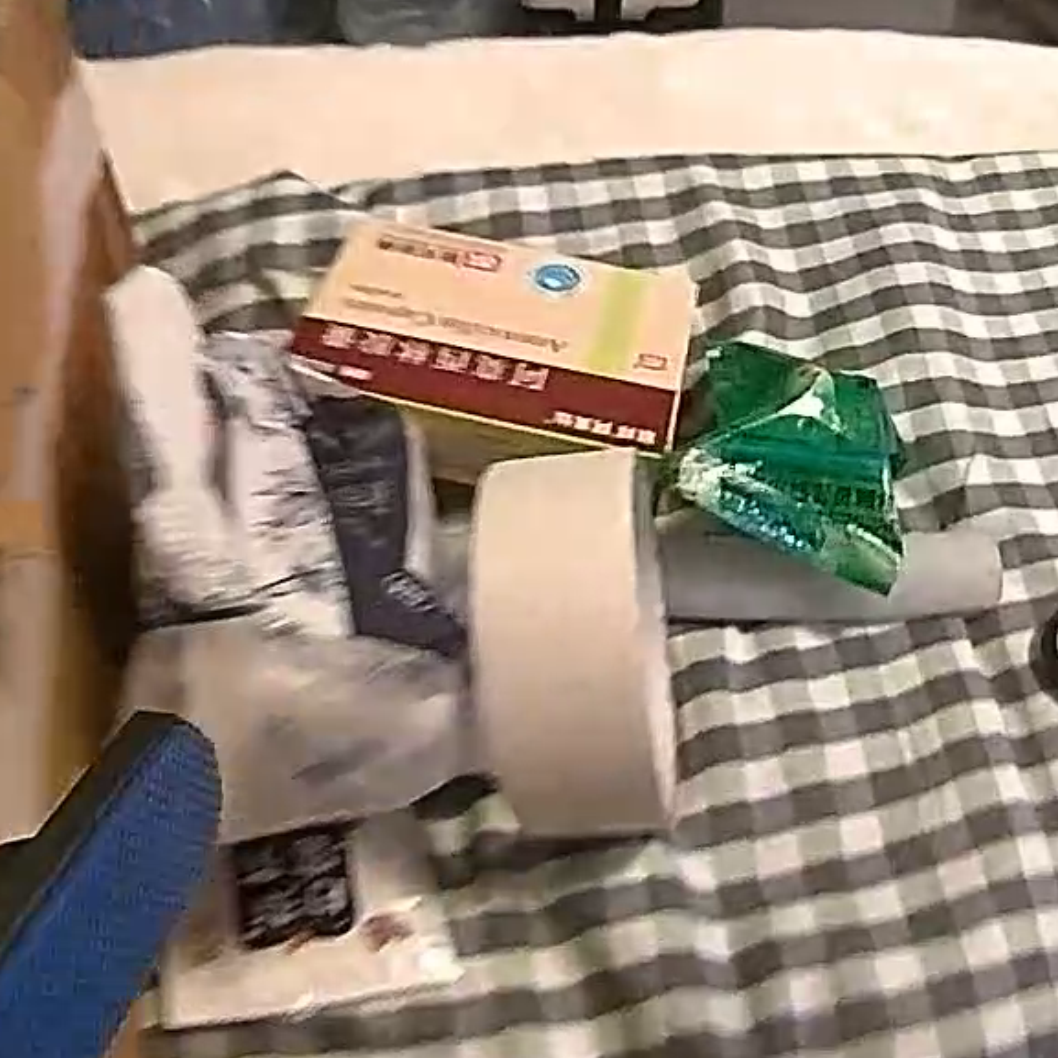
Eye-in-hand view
Q1. To move the white tape roll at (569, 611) onto the spot of the green packet at (783, 446) by the shortest path, which way does it go in the image, right or left?
A1. right

Q2. In this photo, which edge of the white tape roll faces toward the green packet at (783, 446): left or right?
A2. right

Q3. Picture a shutter sliding up over the image from the bottom. Which gets covered first: the white tape roll or the green packet at (783, 446)?
A3. the white tape roll

